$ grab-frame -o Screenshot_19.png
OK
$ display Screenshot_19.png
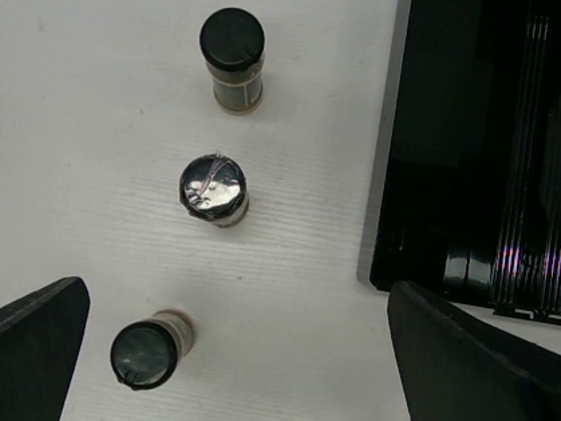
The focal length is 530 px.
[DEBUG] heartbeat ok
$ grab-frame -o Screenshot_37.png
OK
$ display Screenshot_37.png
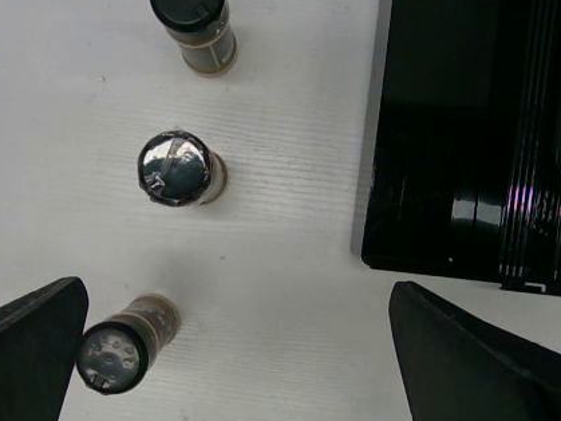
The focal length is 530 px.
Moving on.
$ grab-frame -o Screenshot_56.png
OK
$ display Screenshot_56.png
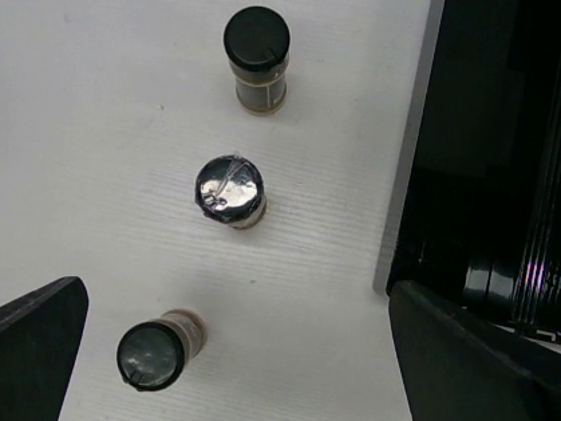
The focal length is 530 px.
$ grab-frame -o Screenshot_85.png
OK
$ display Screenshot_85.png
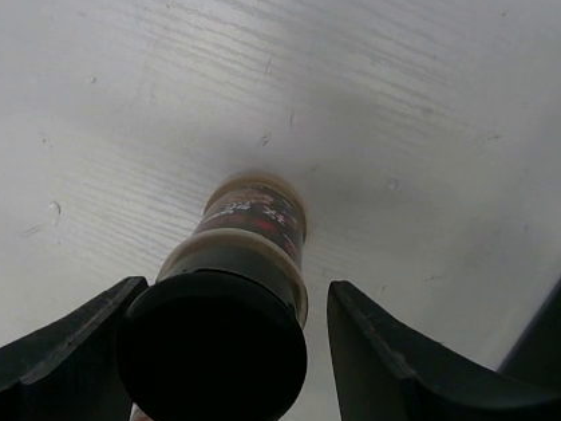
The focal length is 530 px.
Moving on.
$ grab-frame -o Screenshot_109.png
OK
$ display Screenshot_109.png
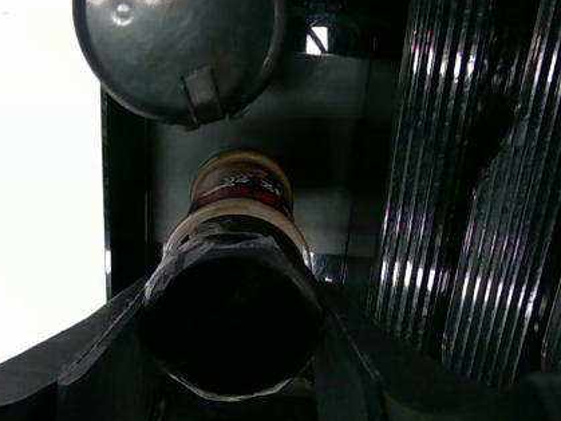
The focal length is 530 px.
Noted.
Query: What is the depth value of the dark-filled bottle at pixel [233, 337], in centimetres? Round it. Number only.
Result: 11
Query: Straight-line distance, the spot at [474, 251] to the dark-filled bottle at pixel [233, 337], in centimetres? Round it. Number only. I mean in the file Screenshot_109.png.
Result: 13
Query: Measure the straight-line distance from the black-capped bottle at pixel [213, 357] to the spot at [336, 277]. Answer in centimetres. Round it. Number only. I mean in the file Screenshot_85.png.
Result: 11
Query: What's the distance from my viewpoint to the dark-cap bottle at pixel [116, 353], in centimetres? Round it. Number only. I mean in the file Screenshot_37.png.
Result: 28
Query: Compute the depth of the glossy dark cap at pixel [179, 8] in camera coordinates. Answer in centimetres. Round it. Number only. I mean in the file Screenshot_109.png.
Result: 9
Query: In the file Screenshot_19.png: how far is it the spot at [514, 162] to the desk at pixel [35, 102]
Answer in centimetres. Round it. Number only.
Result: 39
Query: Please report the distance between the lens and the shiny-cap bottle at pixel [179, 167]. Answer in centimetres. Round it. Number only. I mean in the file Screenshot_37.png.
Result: 28
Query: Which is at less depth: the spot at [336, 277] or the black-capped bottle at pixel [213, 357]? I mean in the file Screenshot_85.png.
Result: black-capped bottle at pixel [213, 357]
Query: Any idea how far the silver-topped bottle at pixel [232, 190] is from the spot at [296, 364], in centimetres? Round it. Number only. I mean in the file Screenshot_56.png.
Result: 17
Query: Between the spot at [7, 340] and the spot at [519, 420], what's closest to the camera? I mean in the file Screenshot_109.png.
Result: spot at [519, 420]
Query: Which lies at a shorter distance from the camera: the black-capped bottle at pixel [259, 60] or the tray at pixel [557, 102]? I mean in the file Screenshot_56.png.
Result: black-capped bottle
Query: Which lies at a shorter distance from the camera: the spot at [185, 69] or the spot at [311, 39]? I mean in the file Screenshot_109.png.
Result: spot at [185, 69]
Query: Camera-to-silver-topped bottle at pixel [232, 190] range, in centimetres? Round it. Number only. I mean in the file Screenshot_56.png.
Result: 31
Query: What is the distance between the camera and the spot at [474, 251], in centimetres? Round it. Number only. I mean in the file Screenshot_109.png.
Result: 21
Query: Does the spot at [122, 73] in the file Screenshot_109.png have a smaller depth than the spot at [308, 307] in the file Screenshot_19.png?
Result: Yes.
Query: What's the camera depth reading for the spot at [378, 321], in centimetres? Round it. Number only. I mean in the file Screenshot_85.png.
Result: 11
